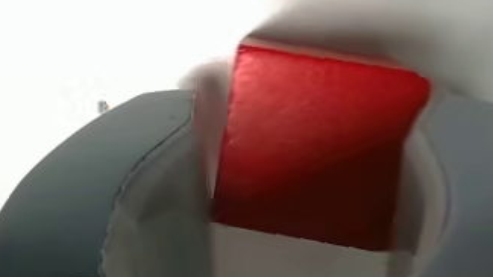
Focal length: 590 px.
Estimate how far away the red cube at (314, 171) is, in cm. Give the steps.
Actual span ≈ 3.8 cm
Edges: (303, 237), (335, 56)
Span in pixels = √((335 − 303)² + (237 − 56)²) = 184 px
Distance from the camera = focal length × actual span / span in pixels = 590 × 3.8 / 184 = 12.2 cm
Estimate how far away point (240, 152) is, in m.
0.12
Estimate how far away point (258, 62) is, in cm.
11.8
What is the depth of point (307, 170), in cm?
12.0
